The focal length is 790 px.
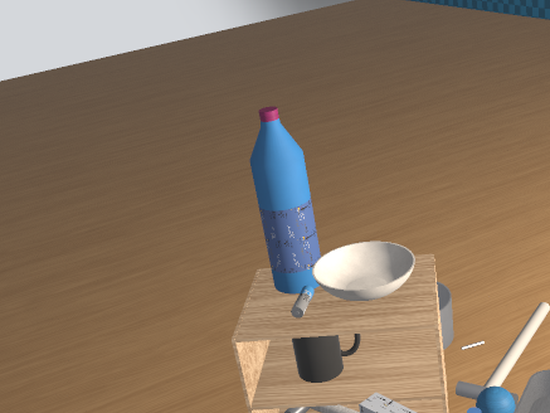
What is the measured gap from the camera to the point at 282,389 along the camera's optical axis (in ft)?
4.289

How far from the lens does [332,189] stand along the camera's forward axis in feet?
8.156

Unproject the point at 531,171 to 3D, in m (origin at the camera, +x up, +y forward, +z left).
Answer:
(0.105, 2.340, -0.776)

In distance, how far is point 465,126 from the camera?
2.834 metres

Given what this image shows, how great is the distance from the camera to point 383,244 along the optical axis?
1.349m

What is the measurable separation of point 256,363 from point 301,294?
0.516ft

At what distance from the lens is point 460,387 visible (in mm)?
1408

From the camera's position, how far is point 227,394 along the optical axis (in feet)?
5.122

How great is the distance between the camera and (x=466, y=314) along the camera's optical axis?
167.5 centimetres

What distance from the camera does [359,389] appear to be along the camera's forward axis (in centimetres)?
126.8

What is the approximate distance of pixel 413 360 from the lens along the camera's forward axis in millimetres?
1315

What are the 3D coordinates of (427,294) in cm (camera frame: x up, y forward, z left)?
(-14.1, 125.2, -24.6)

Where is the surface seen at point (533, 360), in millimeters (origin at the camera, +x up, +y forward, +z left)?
(-298, 1479, -498)
